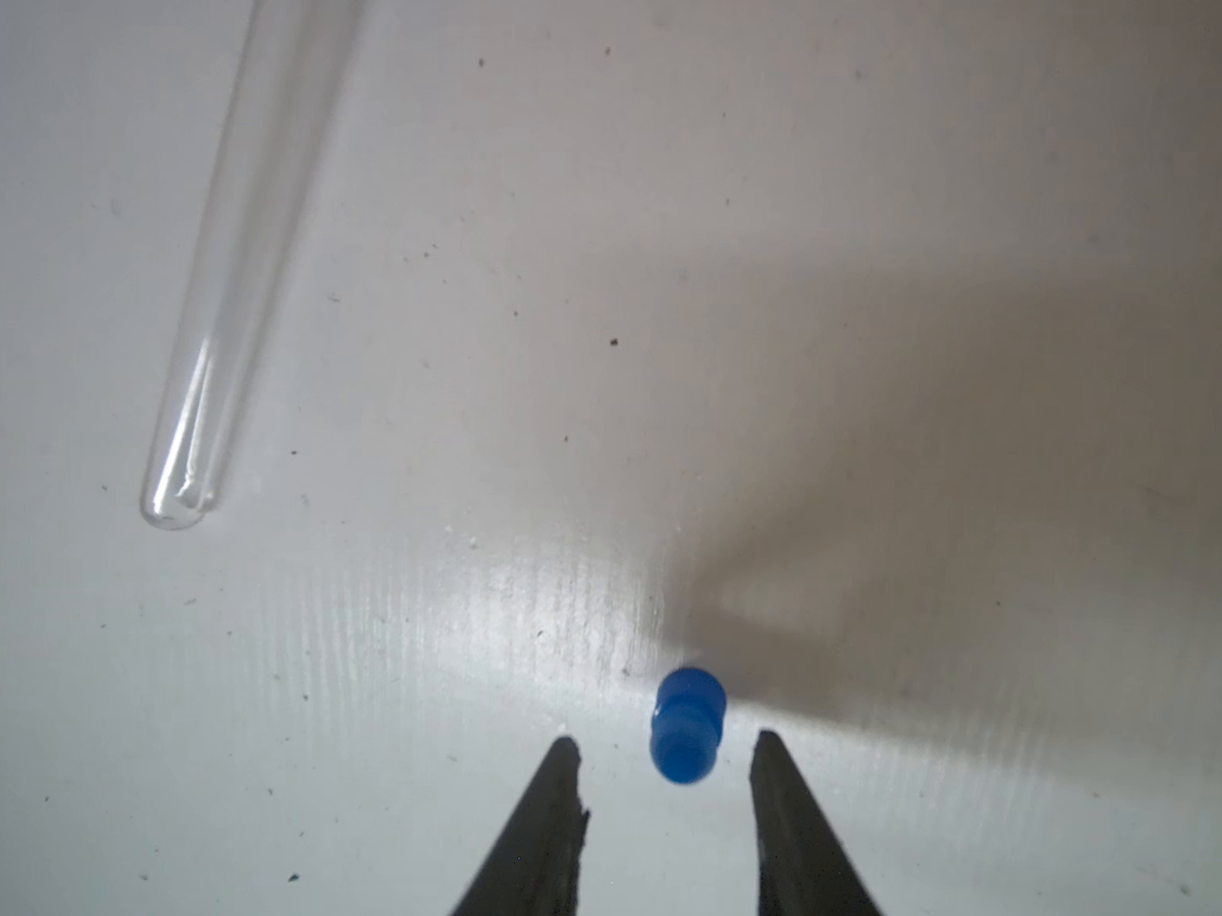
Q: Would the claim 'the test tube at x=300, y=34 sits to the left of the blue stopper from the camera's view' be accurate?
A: yes
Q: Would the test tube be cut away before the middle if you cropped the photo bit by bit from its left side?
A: yes
